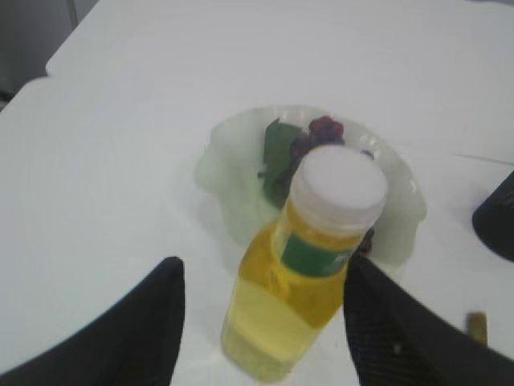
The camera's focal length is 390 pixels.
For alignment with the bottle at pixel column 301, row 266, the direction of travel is right.
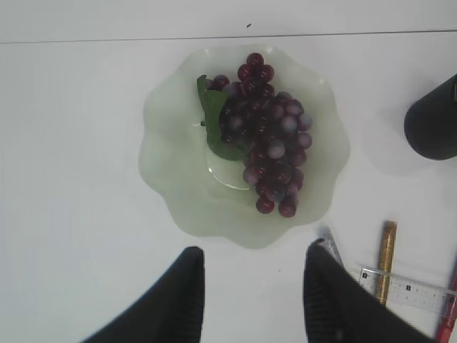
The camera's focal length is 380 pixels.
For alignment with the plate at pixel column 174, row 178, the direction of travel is left.
